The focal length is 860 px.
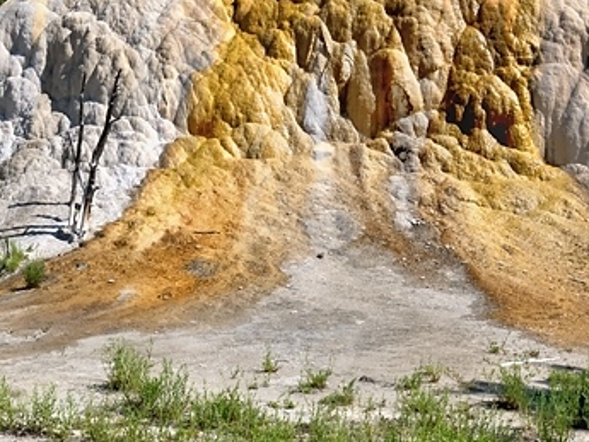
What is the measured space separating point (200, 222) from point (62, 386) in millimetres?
7768

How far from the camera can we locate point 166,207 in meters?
17.1

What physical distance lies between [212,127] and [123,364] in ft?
33.4

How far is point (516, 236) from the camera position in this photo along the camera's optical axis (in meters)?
16.6

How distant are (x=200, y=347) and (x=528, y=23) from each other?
11187 mm

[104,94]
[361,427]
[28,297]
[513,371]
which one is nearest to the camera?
[361,427]

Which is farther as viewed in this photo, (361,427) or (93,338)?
(93,338)

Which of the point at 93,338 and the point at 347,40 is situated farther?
the point at 347,40

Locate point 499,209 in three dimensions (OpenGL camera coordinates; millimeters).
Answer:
(3750, 235, -17259)

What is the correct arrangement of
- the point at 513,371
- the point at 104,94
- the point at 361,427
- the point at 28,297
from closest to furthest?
1. the point at 361,427
2. the point at 513,371
3. the point at 28,297
4. the point at 104,94

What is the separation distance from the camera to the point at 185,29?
19.6 metres

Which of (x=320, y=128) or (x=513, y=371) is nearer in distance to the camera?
(x=513, y=371)

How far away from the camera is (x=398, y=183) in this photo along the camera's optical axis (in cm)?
1779

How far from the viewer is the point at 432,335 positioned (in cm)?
1216

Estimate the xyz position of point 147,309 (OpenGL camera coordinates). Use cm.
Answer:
(-230, -139, -1330)

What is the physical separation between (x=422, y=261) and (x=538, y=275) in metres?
1.85

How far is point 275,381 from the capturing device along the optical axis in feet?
31.9

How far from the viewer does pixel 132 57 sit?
1900 cm

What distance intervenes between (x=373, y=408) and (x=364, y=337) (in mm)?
3533

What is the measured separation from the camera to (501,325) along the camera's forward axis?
42.1 feet

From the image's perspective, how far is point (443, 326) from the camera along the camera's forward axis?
12.6 meters

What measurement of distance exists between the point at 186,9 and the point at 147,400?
13.6m

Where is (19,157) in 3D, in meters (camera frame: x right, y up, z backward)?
(-6.00, 1.38, -18.10)
